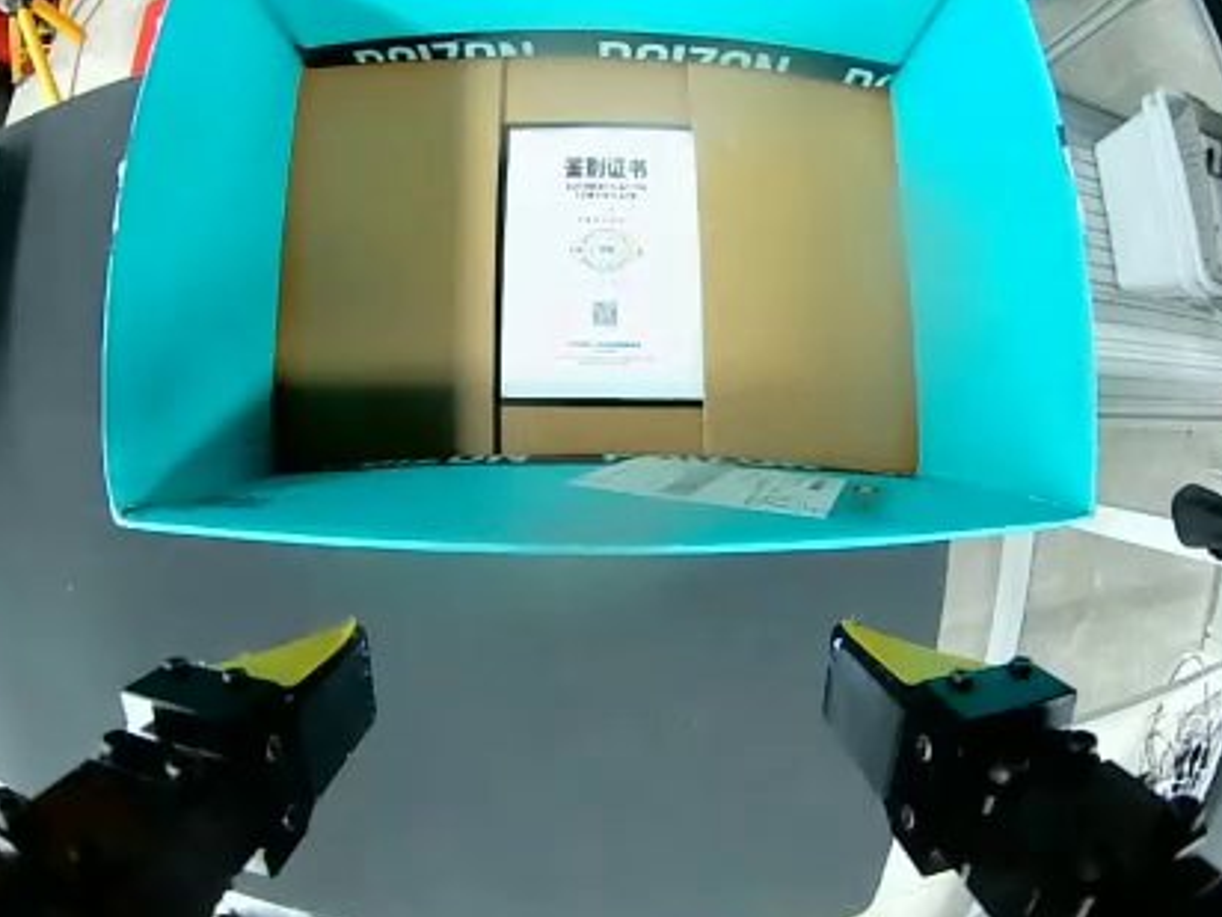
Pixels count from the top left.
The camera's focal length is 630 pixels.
the printed white sheet located at column 603, row 259 width, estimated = 11 centimeters.
